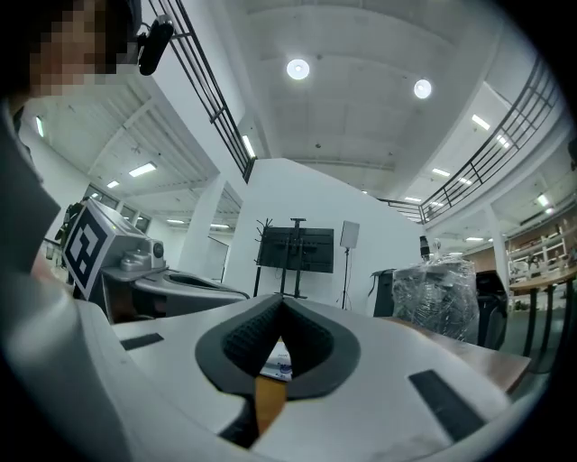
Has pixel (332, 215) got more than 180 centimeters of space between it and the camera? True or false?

true

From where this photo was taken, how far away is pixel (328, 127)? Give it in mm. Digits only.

3985

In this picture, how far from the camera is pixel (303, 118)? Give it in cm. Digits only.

386.7

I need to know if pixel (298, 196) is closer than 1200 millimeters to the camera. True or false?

false

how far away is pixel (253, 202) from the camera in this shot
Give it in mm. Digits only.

2827

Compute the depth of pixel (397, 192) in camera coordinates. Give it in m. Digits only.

5.113

